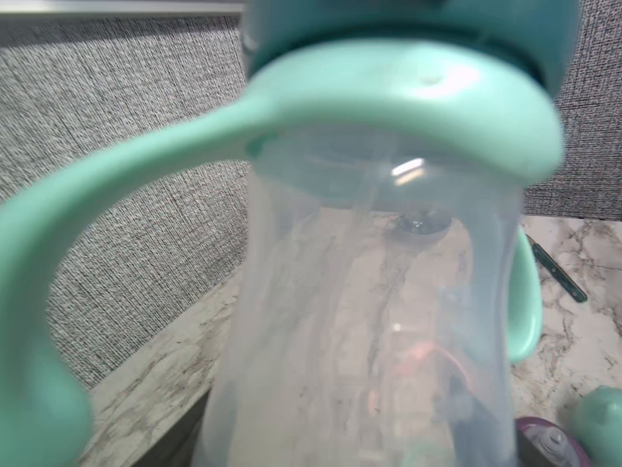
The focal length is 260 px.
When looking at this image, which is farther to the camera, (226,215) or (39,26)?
(226,215)

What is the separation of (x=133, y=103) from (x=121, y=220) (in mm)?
184

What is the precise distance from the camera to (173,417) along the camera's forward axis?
348 millimetres

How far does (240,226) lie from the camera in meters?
0.652

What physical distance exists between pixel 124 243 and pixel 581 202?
86.9 centimetres

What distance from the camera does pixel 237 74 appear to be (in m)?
0.600

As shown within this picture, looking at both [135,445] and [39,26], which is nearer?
[135,445]

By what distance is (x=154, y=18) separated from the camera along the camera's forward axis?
477mm

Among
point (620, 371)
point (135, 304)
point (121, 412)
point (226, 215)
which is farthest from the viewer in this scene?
point (226, 215)

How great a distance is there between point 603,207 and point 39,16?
0.943 m

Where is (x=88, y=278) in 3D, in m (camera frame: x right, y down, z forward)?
(-0.353, 0.067, 0.459)

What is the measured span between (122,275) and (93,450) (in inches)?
9.37

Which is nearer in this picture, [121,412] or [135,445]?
[135,445]

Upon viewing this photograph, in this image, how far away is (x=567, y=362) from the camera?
0.843 ft

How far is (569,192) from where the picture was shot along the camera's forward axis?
18.59 inches

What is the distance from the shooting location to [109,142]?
1.505ft

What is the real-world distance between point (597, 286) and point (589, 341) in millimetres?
97

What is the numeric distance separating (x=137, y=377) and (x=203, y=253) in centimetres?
23.6

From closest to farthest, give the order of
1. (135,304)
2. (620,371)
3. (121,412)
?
(620,371)
(121,412)
(135,304)

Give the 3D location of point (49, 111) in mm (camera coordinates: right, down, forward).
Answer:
(-359, -159, 407)

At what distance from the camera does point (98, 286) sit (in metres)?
0.467

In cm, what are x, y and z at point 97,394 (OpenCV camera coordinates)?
(-31.2, 22.2, 41.8)

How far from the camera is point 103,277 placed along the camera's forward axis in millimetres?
471
